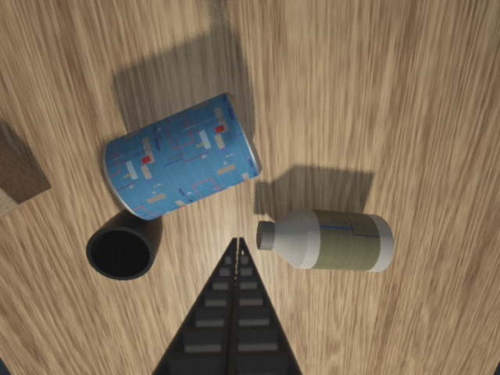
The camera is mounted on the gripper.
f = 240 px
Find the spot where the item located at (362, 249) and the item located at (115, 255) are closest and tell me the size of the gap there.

9.6 cm

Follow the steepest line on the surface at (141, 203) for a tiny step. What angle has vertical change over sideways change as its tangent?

19°

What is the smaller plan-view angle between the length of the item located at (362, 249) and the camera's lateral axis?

8°

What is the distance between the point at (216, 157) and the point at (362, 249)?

16.8 cm

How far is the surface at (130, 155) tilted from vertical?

52°

